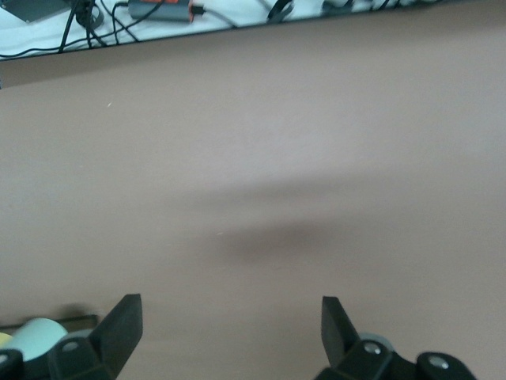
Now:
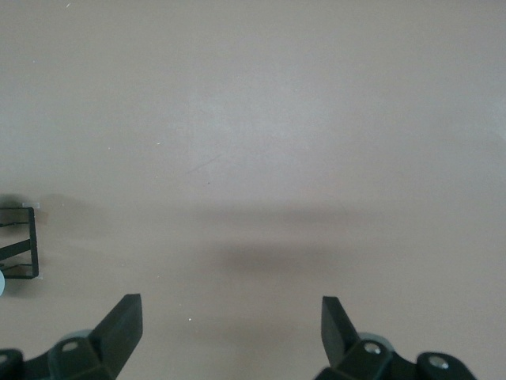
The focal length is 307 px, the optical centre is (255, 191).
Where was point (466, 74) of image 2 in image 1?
out of view
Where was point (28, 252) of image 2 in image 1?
hidden
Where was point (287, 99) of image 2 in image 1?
[353, 168]
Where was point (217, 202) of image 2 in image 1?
[291, 286]
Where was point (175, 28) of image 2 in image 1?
[224, 110]
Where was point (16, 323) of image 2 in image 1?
out of view
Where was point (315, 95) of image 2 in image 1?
[384, 160]
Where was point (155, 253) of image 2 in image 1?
[230, 348]
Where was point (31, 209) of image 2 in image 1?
[95, 316]
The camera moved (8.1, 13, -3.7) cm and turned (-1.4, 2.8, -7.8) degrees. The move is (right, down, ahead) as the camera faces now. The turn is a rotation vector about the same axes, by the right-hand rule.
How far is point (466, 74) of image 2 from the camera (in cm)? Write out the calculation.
In image 1: out of view, so can't triangulate
Estimated depth ≈ 51.7 cm
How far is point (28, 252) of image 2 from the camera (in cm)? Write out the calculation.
In image 1: hidden, so can't triangulate
Estimated depth ≈ 55.7 cm
